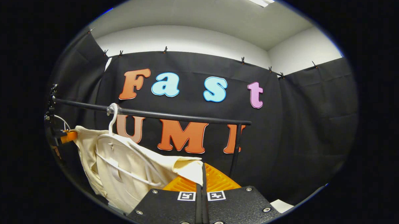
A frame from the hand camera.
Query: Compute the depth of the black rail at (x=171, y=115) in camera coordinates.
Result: 28.3 centimetres.
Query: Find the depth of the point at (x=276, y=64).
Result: 140.6 centimetres.
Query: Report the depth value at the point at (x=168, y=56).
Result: 89.9 centimetres.
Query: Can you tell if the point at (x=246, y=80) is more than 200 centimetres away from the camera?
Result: No.
